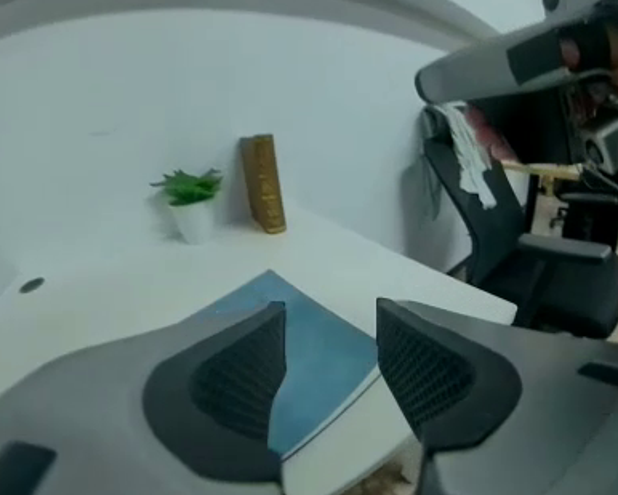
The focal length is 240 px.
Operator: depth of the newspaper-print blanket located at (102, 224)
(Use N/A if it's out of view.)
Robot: N/A
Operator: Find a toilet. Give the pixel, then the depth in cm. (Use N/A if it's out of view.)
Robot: N/A
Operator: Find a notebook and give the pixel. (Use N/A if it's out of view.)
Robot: (321, 351)
